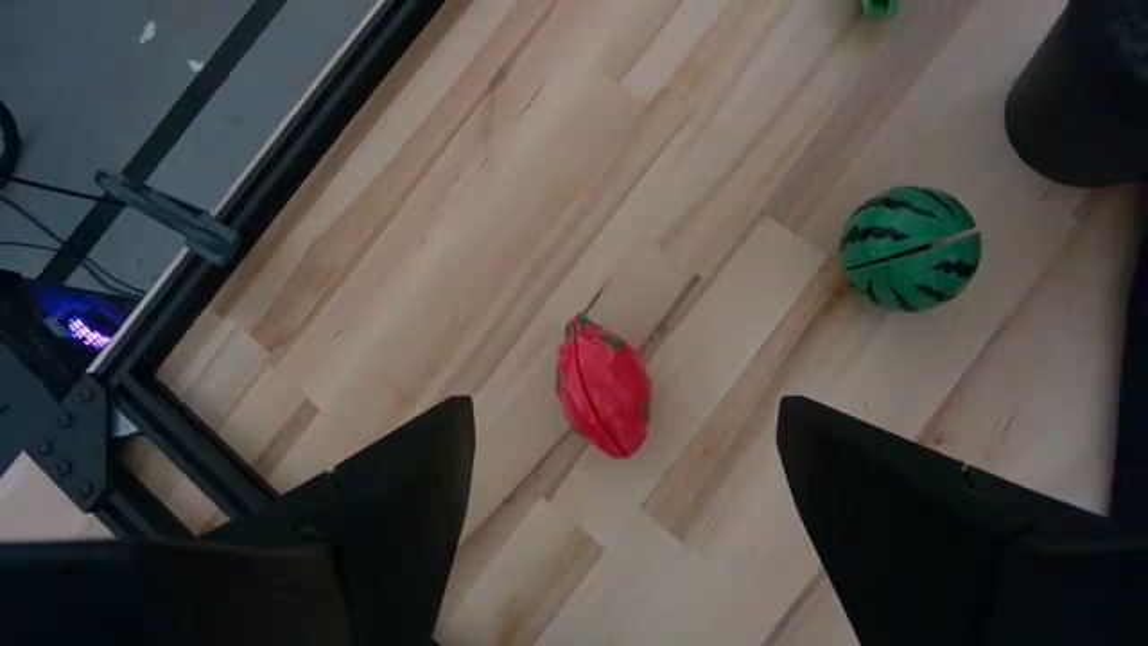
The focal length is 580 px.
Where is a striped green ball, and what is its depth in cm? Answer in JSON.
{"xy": [910, 241], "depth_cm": 27.0}
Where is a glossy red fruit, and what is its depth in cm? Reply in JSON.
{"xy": [603, 379], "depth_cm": 29.1}
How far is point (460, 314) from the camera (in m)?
0.351
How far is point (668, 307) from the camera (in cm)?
33.6
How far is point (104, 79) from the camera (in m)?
1.408
